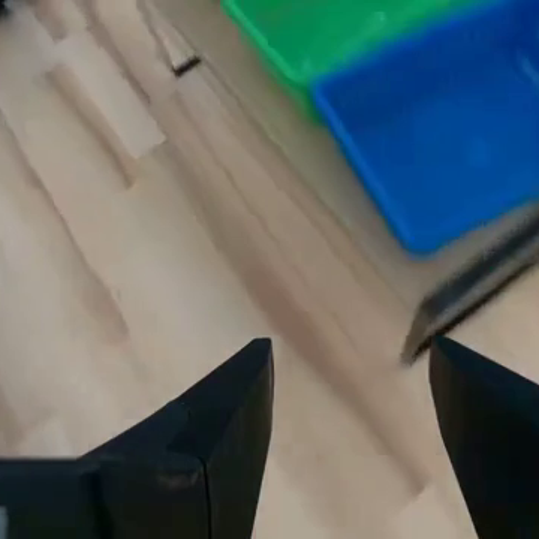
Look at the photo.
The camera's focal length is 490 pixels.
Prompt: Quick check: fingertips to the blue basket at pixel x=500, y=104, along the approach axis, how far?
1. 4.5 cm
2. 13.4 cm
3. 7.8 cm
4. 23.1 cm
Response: 4

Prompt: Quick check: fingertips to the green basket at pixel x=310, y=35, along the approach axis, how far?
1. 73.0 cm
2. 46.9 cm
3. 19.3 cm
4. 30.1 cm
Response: 4

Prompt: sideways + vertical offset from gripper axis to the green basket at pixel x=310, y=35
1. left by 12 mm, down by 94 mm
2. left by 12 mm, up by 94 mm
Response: 2

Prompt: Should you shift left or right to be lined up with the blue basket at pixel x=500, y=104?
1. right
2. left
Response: 1

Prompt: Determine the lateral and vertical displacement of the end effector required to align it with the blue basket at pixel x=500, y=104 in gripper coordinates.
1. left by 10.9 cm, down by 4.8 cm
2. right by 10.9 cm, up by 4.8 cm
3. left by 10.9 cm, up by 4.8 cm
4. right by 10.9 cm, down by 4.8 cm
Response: 2

